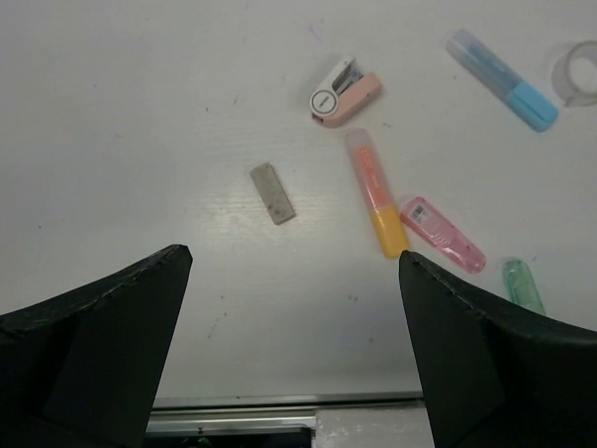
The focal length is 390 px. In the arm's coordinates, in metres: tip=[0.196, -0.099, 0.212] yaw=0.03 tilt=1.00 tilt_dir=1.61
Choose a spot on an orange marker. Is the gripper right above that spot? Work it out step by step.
Orange marker: at (370, 175)
Spot straight below the gripper: (305, 258)
Offset right in the image ≈ 0.056 m
Offset up in the image ≈ 0.072 m
Image right, in the arm's axes = (cos(yaw), sin(yaw)) = (cos(0.03), sin(0.03)) = (1.000, 0.030)
Image up, in the arm's axes = (-sin(yaw), cos(yaw)) = (-0.030, 1.000)
Move = offset right × image right + offset up × image up = 0.056 × (1.000, 0.030) + 0.072 × (-0.030, 1.000) = (0.054, 0.074) m
Target = tip + move = (0.196, -0.099) + (0.054, 0.074) = (0.250, -0.025) m
Distance to move = √(0.054² + 0.074²) = 0.092 m
Lined up (within 0.02 m)? 0.092 ≥ 0.02, so no
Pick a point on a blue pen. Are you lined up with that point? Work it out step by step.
Blue pen: at (471, 54)
Spot straight below the gripper: (305, 258)
Offset right in the image ≈ 0.149 m
Offset up in the image ≈ 0.185 m
Image right, in the arm's axes = (cos(yaw), sin(yaw)) = (cos(0.03), sin(0.03)) = (1.000, 0.030)
Image up, in the arm's axes = (-sin(yaw), cos(yaw)) = (-0.030, 1.000)
Move = offset right × image right + offset up × image up = 0.149 × (1.000, 0.030) + 0.185 × (-0.030, 1.000) = (0.143, 0.189) m
Target = tip + move = (0.196, -0.099) + (0.143, 0.189) = (0.339, 0.090) m
Distance to move = √(0.143² + 0.189²) = 0.237 m
Lined up (within 0.02 m)? 0.237 ≥ 0.02, so no
